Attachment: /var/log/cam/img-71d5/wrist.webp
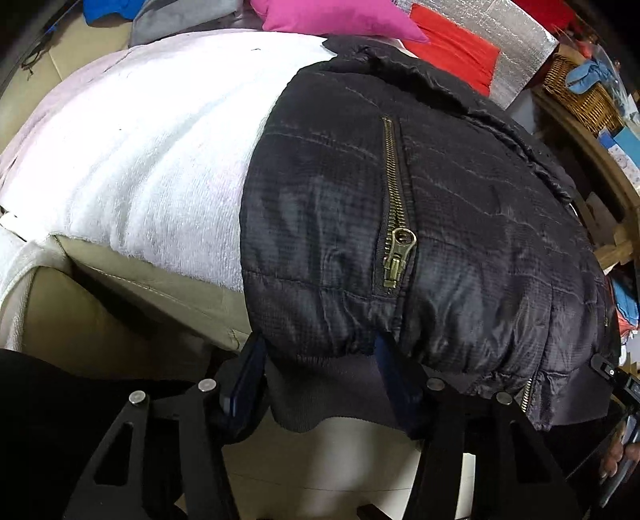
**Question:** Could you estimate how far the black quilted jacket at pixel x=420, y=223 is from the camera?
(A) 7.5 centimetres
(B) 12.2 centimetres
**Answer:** B

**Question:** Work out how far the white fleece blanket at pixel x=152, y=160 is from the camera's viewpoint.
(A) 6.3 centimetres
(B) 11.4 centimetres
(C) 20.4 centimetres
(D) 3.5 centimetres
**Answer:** B

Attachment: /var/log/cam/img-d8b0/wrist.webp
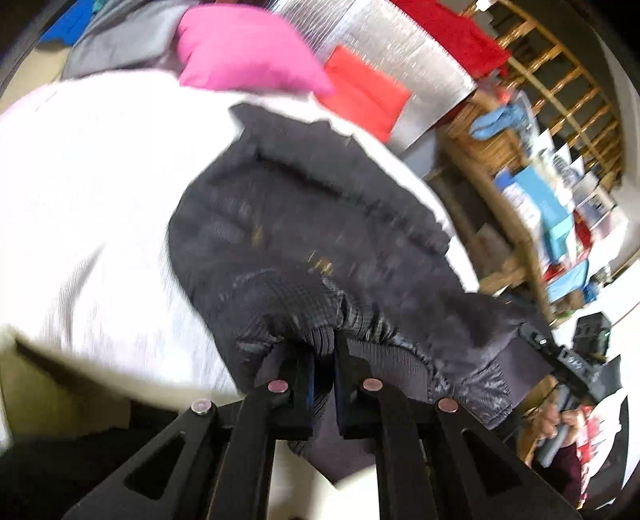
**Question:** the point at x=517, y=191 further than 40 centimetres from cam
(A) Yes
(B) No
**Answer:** A

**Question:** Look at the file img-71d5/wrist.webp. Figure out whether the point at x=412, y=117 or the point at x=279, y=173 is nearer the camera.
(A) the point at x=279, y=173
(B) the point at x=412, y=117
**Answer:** A

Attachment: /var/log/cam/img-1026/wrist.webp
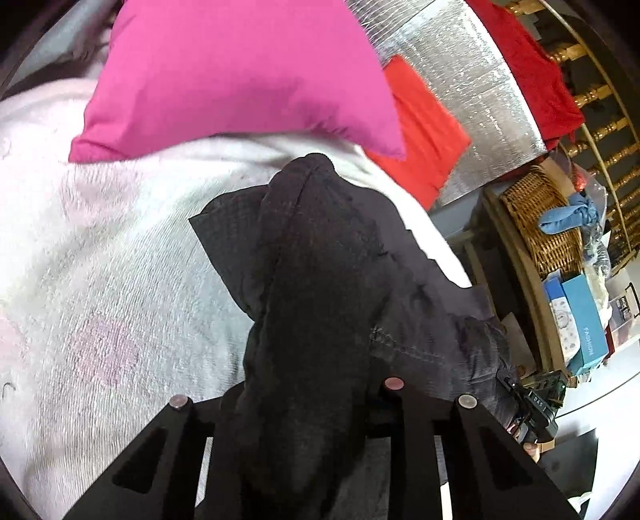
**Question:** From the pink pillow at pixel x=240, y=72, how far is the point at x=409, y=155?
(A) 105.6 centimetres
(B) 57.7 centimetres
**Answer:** B

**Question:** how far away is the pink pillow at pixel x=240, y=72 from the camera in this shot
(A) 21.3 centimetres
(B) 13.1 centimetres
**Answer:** B

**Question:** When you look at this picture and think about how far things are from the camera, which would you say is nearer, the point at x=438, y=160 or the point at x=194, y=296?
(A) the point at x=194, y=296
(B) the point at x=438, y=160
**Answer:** A

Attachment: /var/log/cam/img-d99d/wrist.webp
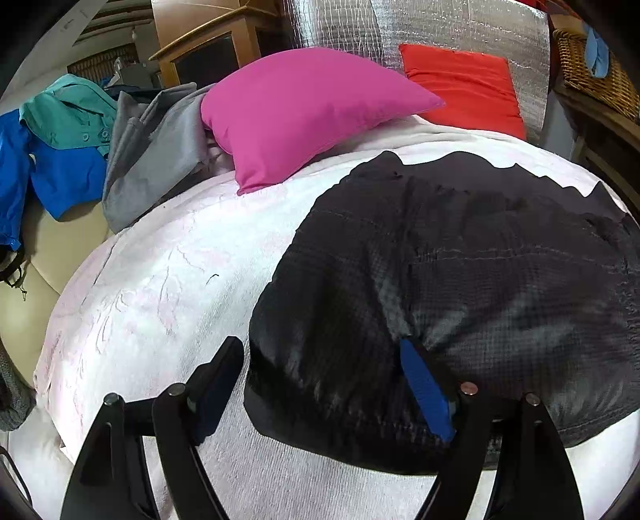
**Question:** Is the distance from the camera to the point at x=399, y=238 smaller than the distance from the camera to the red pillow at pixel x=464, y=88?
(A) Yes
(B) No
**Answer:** A

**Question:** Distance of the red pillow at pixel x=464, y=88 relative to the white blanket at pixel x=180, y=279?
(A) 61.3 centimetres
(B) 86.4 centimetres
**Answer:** B

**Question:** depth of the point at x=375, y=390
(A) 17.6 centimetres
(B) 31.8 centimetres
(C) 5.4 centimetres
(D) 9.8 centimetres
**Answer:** D

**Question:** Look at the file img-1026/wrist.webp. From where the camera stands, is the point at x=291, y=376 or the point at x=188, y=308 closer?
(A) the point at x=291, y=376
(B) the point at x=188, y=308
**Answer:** A

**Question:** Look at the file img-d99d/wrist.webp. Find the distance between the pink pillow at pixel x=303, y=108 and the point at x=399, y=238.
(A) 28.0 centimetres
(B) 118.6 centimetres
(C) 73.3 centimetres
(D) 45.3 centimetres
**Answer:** A

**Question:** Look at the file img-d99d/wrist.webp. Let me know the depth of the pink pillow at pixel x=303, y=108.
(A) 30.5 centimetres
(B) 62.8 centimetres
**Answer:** A

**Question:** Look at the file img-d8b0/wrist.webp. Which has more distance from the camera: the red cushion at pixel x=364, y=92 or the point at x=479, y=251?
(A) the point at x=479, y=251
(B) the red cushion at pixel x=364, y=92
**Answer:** A

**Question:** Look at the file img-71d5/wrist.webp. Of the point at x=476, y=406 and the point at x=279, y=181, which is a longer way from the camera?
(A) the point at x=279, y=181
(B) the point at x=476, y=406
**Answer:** A

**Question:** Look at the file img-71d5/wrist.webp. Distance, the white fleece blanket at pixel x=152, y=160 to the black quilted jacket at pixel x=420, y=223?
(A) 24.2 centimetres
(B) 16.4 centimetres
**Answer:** B

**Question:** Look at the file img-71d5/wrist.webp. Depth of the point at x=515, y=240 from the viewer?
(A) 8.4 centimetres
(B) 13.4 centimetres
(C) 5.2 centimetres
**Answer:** B

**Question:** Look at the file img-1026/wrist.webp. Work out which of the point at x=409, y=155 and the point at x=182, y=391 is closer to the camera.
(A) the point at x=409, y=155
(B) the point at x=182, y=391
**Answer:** B

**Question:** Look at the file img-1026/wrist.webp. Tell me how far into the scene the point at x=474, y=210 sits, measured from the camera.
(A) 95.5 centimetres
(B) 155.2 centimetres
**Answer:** A

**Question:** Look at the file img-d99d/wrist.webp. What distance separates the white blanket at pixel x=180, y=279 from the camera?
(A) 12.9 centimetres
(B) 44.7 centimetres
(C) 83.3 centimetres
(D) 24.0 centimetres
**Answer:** D

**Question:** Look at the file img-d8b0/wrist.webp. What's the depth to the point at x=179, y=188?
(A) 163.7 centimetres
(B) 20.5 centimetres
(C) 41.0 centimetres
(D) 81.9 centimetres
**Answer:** B

